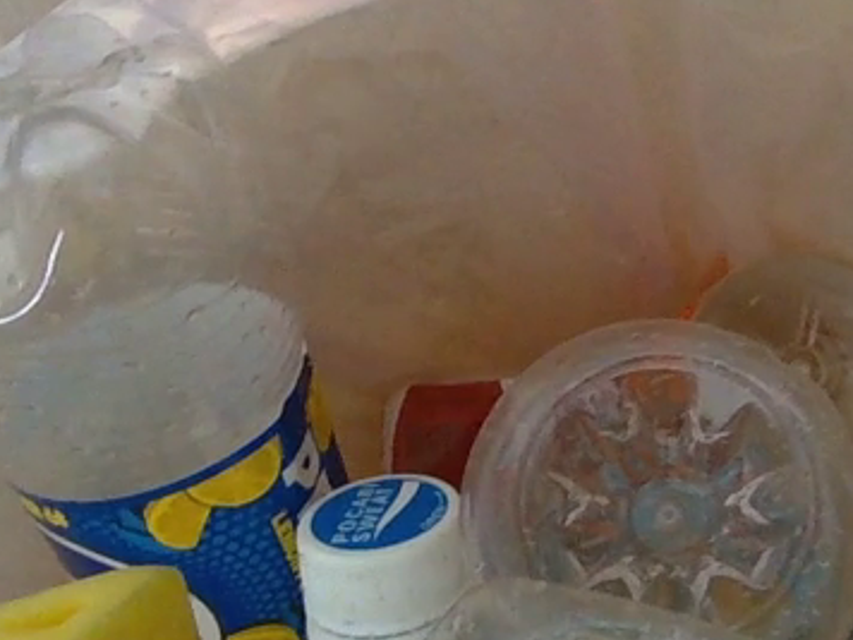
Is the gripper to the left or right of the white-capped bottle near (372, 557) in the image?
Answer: Right
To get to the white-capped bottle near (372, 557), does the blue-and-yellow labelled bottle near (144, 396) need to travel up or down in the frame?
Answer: Down
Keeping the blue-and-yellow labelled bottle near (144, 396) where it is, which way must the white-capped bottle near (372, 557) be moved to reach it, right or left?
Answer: Left
